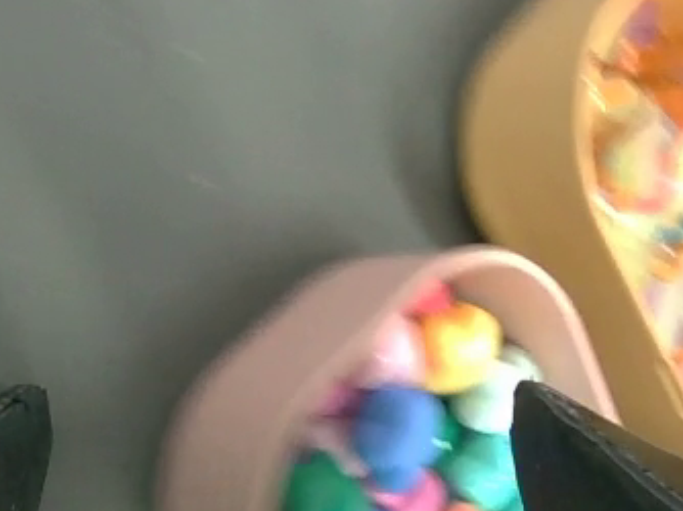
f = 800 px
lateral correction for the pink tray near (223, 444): Left
